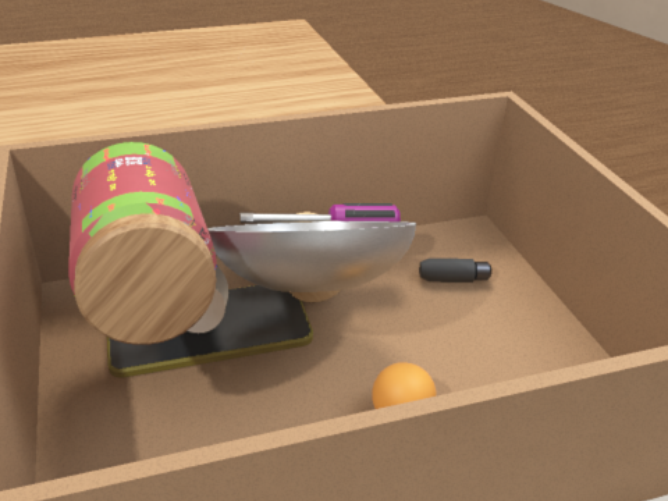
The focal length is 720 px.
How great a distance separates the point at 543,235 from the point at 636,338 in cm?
11.8

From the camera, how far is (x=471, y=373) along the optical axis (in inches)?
19.51

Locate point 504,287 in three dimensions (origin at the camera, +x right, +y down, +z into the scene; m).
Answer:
(0.135, 0.029, 0.573)

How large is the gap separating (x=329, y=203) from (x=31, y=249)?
0.233 meters

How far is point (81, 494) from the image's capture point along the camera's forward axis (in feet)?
0.908

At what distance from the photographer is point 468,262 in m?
0.566

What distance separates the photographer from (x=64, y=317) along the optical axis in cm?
52.6

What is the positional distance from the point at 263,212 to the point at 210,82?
1.215 feet

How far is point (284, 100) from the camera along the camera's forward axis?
854 millimetres

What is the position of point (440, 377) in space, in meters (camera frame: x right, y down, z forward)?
(0.072, 0.086, 0.491)

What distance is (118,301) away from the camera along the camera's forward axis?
0.357m

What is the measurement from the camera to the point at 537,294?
22.34 inches

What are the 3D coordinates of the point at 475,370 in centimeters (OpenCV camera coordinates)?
(9.7, 8.2, 49.8)

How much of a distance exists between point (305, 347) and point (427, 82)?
2.450 meters

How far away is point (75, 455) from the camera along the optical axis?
0.429 metres

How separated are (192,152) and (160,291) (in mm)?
194

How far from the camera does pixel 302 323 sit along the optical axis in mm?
518
